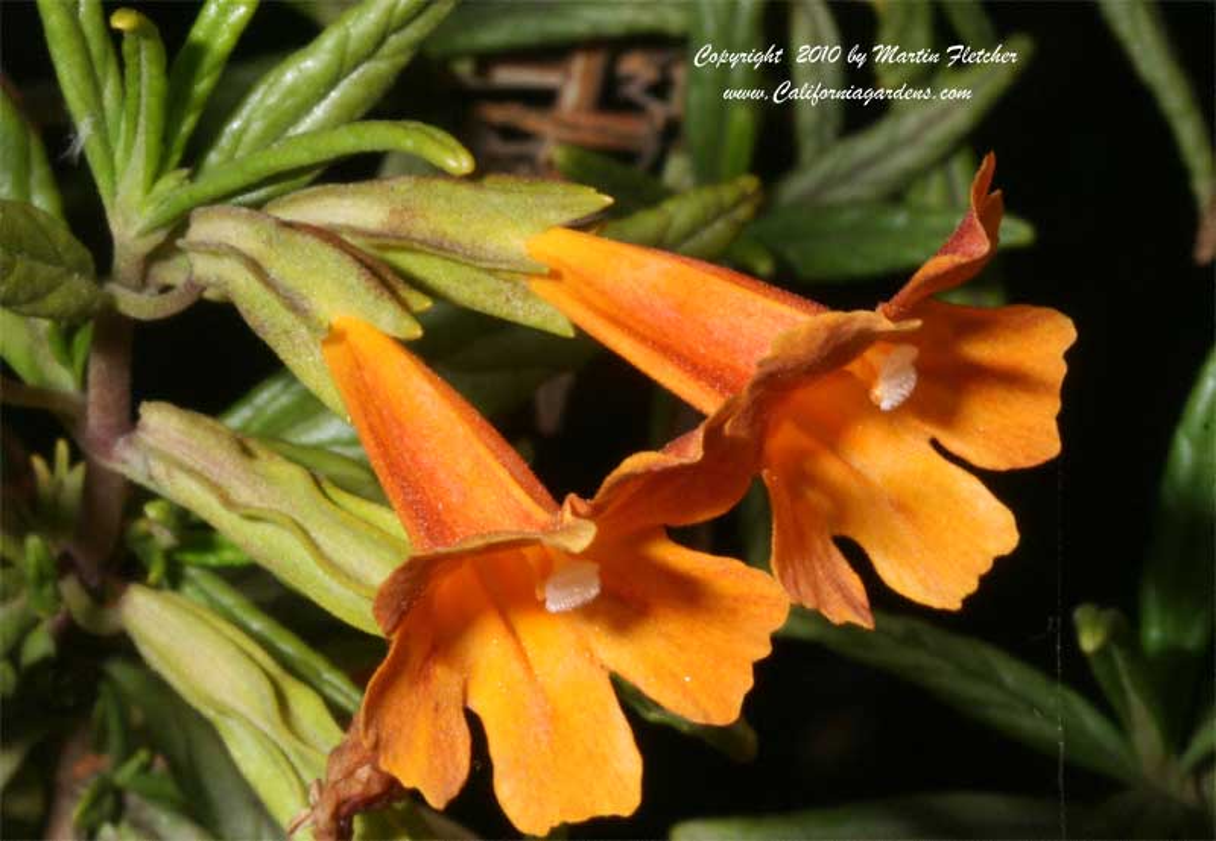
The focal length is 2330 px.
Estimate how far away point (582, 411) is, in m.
0.256
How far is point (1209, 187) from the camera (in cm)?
24.7
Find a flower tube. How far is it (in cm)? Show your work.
Location: (842, 402)
Edges: (532, 251), (1052, 456)
Apparent size = √((1052 − 532)² + (456 − 251)²) = 559 px
Physical size ≈ 4.2 cm
Depth = focal length × physical size / apparent size = 2330 × 4.2 / 559 = 17.5 cm
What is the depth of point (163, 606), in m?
0.192
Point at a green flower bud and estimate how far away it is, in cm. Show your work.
Location: (269, 507)
Edges: (136, 428), (382, 580)
Apparent size = √((382 − 136)² + (580 − 428)²) = 289 px
Physical size ≈ 2.2 cm
Depth = focal length × physical size / apparent size = 2330 × 2.2 / 289 = 17.7 cm
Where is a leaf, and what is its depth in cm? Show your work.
Location: (893, 821)
Edges: (671, 834), (1060, 812)
Apparent size = √((1060 − 671)² + (834 − 812)²) = 390 px
Physical size ≈ 3.8 cm
Depth = focal length × physical size / apparent size = 2330 × 3.8 / 390 = 22.7 cm
